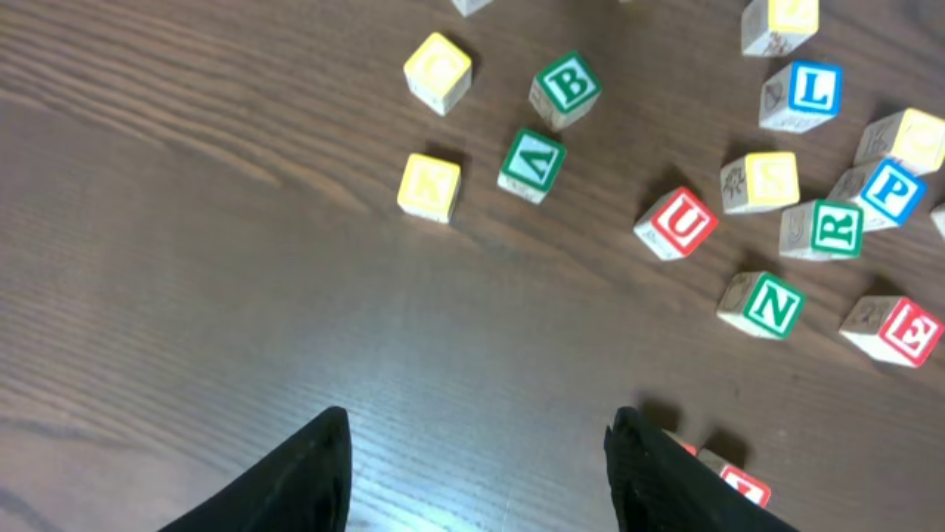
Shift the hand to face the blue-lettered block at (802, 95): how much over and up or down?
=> right 19.2 cm and up 4.0 cm
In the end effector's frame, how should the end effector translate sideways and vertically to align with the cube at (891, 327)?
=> right 23.7 cm and down 7.8 cm
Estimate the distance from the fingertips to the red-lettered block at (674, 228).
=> roughly 21.9 cm
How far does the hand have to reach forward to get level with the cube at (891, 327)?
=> roughly 15.8 cm
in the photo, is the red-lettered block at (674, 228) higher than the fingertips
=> yes
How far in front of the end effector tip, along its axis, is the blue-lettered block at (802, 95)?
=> roughly 22.5 cm
